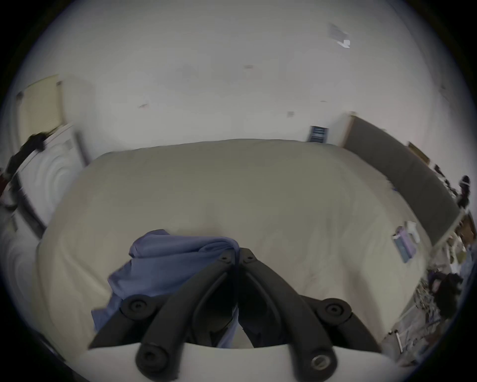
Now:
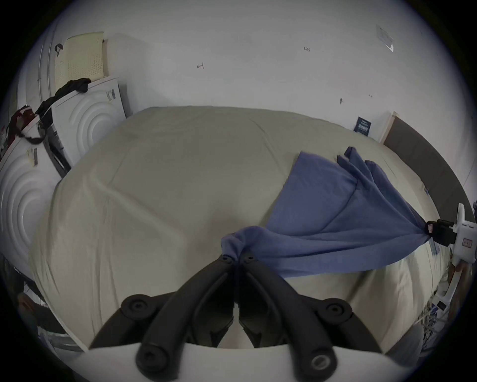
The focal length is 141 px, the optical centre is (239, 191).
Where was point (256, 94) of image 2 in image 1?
[199, 127]
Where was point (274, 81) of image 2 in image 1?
[216, 109]
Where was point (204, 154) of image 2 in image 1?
[138, 223]
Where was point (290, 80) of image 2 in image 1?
[232, 105]
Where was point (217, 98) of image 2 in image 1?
[163, 137]
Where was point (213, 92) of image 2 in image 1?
[159, 131]
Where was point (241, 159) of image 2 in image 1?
[165, 227]
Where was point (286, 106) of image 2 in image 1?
[232, 132]
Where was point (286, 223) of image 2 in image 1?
hidden
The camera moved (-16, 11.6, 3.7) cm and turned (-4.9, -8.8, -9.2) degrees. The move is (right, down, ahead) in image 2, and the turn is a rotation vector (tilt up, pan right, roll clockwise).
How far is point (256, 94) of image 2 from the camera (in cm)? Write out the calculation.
In image 1: (199, 127)
Lens distortion: too large to triangulate
Depth by eye ≈ 76.2 cm
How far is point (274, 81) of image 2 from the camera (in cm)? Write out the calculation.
In image 1: (216, 109)
Lens distortion: too large to triangulate
Depth by eye ≈ 68.4 cm
